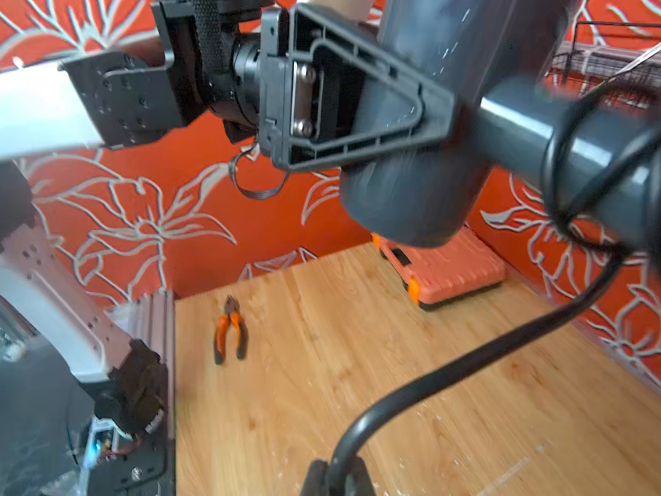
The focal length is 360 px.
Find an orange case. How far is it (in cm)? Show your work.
Position in the image: (442, 273)
Edges: (398, 272), (503, 263)
Apparent size = sqrt((503 - 398)^2 + (272 - 263)^2) = 105 px
Real size ≈ 20.8 cm
Depth = focal length * real size / apparent size = 360 * 20.8 / 105 = 71.3 cm
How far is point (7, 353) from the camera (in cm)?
71.0
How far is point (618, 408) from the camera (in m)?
0.529
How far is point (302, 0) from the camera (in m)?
0.179
